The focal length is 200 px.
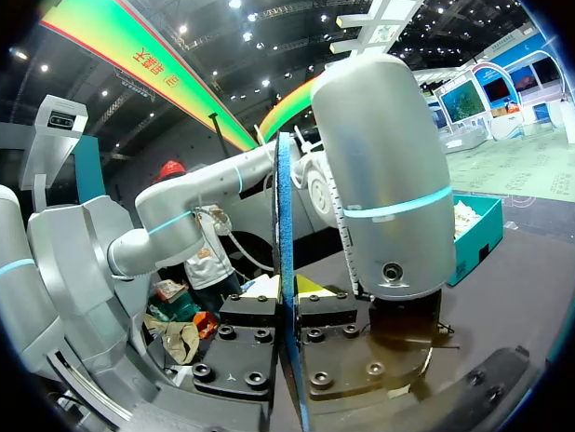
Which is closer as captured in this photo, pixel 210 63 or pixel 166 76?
pixel 166 76

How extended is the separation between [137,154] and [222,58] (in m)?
4.552

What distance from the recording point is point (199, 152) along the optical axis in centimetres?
578.7

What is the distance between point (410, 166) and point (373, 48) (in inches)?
305.76

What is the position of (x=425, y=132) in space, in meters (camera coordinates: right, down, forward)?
(0.090, -0.053, 0.096)

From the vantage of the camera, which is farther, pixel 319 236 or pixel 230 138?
pixel 230 138

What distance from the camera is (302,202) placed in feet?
8.672

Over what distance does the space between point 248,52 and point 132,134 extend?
15.287ft

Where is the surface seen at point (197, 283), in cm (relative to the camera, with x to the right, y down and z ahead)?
(-66.6, 51.0, 130.5)

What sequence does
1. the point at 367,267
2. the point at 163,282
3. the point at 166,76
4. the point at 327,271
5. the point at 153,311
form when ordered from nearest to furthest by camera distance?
the point at 367,267 < the point at 327,271 < the point at 153,311 < the point at 163,282 < the point at 166,76

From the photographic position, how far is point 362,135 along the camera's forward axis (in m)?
0.109

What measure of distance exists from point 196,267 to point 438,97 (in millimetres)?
8905

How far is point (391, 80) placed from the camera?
0.300 feet

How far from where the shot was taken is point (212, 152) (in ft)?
19.202

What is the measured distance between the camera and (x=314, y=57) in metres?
4.987

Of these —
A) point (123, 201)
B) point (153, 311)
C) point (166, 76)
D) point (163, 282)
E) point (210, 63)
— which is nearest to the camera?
point (153, 311)

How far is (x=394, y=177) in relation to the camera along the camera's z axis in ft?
0.347

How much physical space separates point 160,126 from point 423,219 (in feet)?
24.260

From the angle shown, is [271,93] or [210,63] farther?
[271,93]

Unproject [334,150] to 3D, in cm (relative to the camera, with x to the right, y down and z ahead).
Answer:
(3.3, -4.5, 12.9)

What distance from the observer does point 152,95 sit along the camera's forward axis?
3902mm

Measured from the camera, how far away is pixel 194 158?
579.2 cm

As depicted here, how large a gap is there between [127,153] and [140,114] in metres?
2.019
